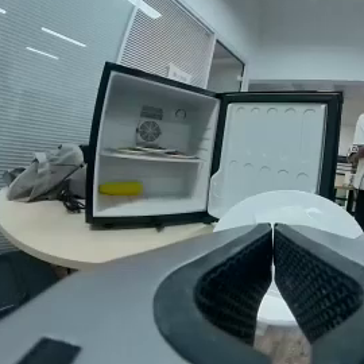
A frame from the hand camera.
farther of the point at (261, 263) and the point at (209, 41) = point at (209, 41)
the point at (108, 255)/the point at (352, 16) closer to camera = point at (108, 255)
the point at (297, 119) camera range (meters) = 0.5
the point at (210, 10) distance from viewpoint (meters) = 2.0
the point at (353, 23) range from camera (meters) = 1.5
